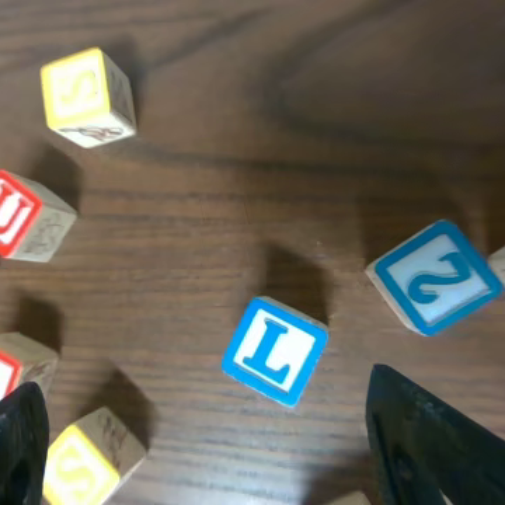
From the camera's viewpoint, should the yellow cube seen at column 97, row 453 be moved right or left to close the sideways gap to the fish-picture cube seen at column 434, row 279?
(A) left
(B) right
Answer: B
After turning this image a quarter turn clockwise, is the yellow cube seen at column 97, row 453 above or below the fish-picture cube seen at column 434, row 279?
(A) below
(B) above
Answer: B
